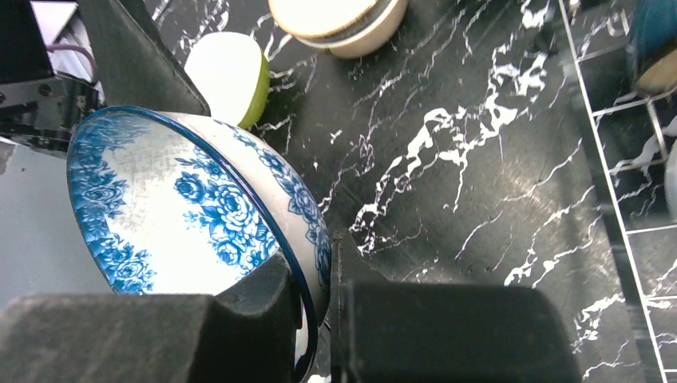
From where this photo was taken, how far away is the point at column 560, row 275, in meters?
0.255
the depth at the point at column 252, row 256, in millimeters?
157
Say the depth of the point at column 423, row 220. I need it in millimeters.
301
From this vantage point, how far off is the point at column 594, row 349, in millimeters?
241
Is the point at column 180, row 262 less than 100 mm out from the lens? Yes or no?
no
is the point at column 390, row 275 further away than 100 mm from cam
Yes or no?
yes
